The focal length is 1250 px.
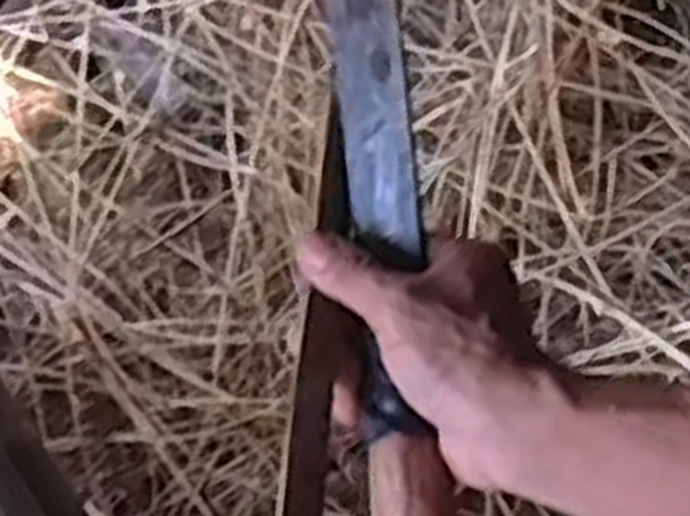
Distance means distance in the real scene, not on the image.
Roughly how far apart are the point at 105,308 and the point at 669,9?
0.679 metres

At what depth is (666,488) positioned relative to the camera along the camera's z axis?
42.9 centimetres

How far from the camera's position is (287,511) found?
0.474 m

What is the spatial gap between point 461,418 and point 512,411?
0.023 m

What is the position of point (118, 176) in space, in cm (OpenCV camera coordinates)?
(-24.6, -9.1, 139.8)

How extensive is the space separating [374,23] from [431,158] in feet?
2.500

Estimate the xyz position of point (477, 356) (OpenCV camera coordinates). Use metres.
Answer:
(0.049, 0.036, 0.461)

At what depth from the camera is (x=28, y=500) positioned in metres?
1.065

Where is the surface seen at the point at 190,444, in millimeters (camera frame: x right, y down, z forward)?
(-157, 192, 1325)

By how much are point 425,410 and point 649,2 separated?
953mm

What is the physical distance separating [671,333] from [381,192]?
82.3cm

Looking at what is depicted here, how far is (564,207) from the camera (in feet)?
4.238

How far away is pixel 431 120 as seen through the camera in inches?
51.30

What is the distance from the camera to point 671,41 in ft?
4.304

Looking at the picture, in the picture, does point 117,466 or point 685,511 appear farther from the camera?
point 117,466

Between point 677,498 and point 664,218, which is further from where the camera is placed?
point 664,218

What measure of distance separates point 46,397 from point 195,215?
24.3 centimetres

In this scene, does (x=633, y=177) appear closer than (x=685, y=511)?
No

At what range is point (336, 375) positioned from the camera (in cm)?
50.8

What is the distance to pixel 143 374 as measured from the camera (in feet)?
4.372

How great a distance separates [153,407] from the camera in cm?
133.0
